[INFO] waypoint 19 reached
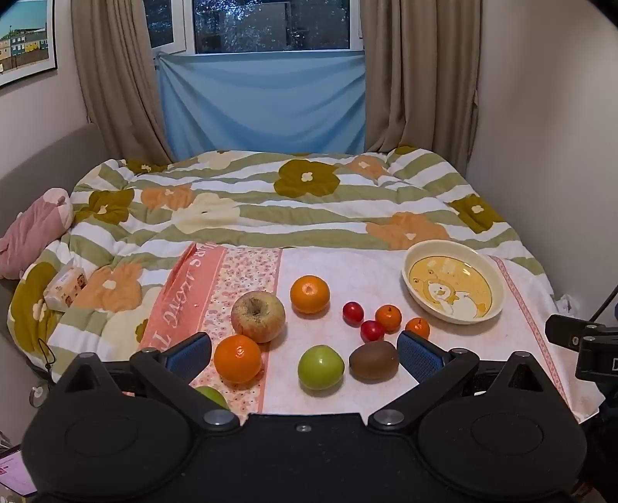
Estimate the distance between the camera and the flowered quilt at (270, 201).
About 1.03 m.

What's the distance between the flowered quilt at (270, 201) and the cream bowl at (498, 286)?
About 0.81 m.

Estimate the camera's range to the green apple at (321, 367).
About 0.32 m.

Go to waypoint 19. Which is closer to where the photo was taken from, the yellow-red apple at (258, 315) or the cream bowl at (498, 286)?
The yellow-red apple.

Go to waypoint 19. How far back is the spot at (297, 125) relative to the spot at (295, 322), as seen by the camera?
About 1.06 m.

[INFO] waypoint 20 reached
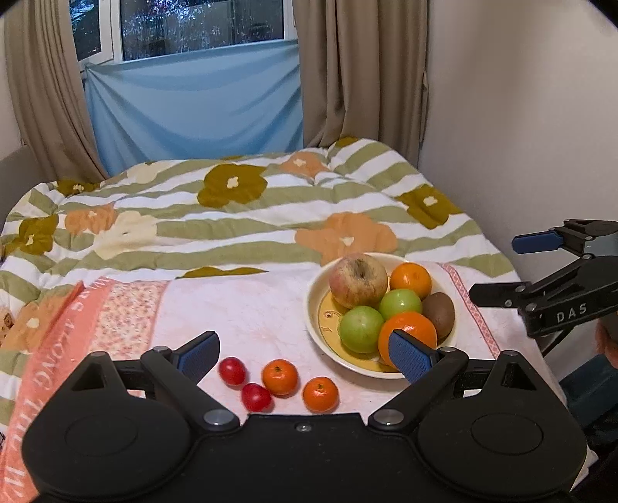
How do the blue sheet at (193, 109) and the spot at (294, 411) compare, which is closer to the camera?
The spot at (294, 411).

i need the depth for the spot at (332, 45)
About 0.93 m.

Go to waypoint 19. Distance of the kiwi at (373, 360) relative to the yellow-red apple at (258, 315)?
About 0.16 m.

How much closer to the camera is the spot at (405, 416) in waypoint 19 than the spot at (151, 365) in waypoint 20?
0.02 m.

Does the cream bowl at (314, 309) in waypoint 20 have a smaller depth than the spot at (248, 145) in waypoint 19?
Yes.

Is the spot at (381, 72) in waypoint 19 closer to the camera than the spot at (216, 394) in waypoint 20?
No.

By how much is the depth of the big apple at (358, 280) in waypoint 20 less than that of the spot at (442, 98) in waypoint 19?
0.86 m.

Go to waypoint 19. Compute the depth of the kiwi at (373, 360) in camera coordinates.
About 0.34 m.

